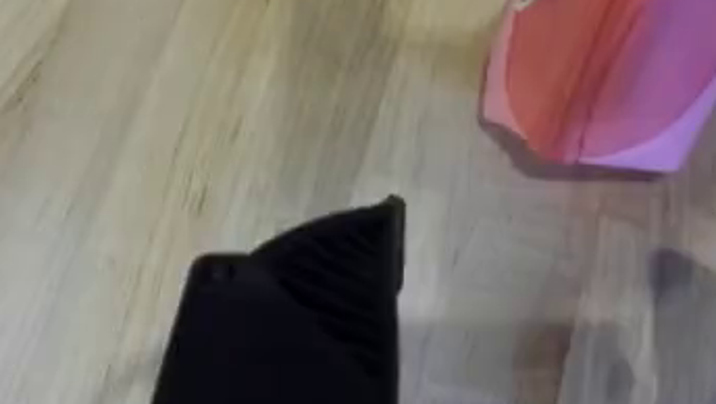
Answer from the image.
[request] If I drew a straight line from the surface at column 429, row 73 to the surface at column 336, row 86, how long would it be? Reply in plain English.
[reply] Best guess: 3.8 centimeters.
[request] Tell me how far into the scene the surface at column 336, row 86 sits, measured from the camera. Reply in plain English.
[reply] It's about 30.2 centimeters away.
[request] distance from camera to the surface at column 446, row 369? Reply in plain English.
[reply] Roughly 27.0 centimeters.
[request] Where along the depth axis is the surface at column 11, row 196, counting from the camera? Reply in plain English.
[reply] The surface at column 11, row 196 sits about 30.1 centimeters away.
